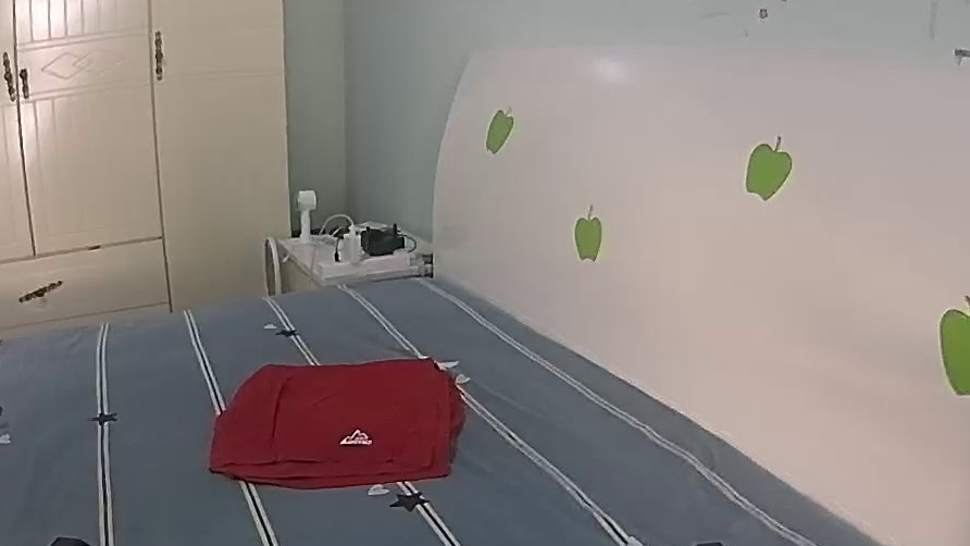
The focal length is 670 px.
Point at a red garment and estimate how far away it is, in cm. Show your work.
Pixel: (338, 423)
Edge pixels: (213, 431), (465, 418)
Apparent size = sqrt((465 - 213)^2 + (431 - 418)^2) = 252 px
Physical size: about 34.7 cm
Distance = focal length * physical size / apparent size = 670 * 34.7 / 252 = 92.3 cm
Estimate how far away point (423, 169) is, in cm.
189.5
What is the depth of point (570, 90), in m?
1.15
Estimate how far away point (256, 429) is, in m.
0.90
